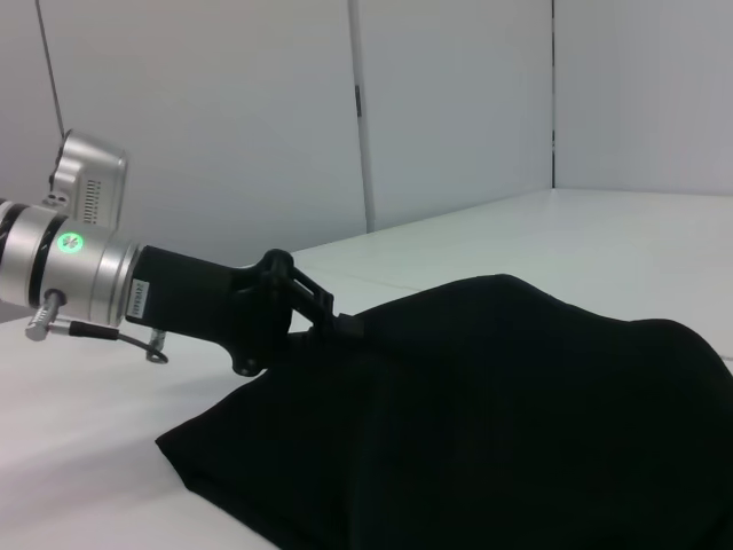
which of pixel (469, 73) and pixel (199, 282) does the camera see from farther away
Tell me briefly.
Between pixel (469, 73) and pixel (199, 282), the one lying at greater depth is pixel (469, 73).
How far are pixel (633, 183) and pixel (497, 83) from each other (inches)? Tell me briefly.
Measured in 3D, the distance from pixel (633, 183) to pixel (497, 83) is 10.9 inches.
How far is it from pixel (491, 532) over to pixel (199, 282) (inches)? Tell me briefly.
Pixel (491, 532) and pixel (199, 282) are 8.1 inches apart.
